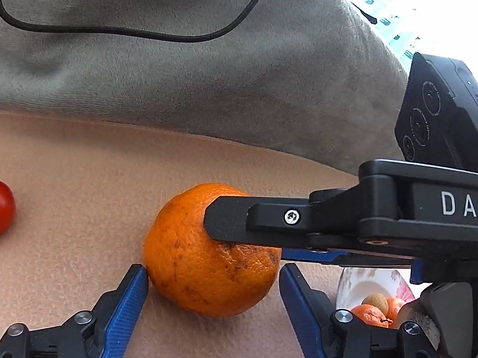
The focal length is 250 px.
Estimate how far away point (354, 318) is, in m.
0.07
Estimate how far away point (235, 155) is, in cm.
22.6
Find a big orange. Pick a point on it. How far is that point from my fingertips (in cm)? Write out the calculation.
Where the fingertips would meet: at (214, 267), depth: about 13.1 cm
Big orange: at (207, 276), depth: about 10.3 cm
Forward = object depth - fingertip depth = 10.3 - 13.1 = -2.8 cm
Right of the fingertips: about -0.3 cm
Down from the fingertips: about -0.3 cm
Straight-line distance = sqrt(forward^2 + right^2 + down^2) = sqrt((-2.8)^2 + (-0.3)^2 + (-0.3)^2) = 2.8 cm
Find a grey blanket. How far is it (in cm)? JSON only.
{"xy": [304, 79], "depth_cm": 17.2}
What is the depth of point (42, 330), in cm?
6.4
